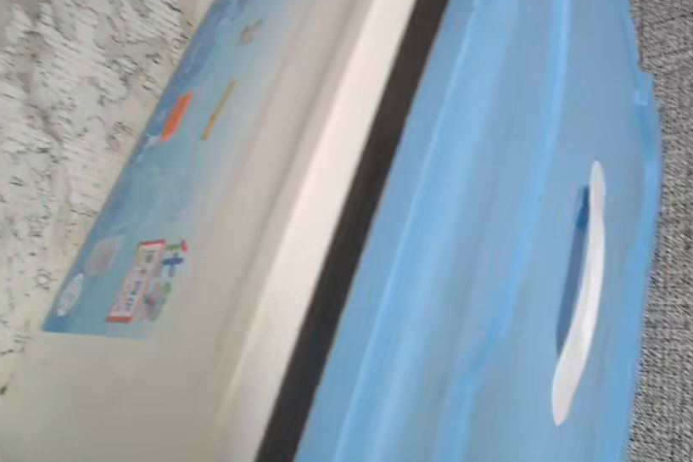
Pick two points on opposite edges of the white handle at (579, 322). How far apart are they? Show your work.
Actual size ~ 9.9 cm
Opposite edges: (561, 424), (604, 183)
Size in the image = sqrt((604 - 561)**2 + (424 - 183)**2) = 245 px
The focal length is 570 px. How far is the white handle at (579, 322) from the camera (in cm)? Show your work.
Depth = focal length * actual size / size in the image = 570 * 9.9 / 245 = 23.0 cm
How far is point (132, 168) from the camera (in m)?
0.263
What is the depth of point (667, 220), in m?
0.590
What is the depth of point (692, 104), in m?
0.590
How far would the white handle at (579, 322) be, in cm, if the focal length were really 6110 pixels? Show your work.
Depth = focal length * actual size / size in the image = 6110 * 9.9 / 245 = 246.9 cm
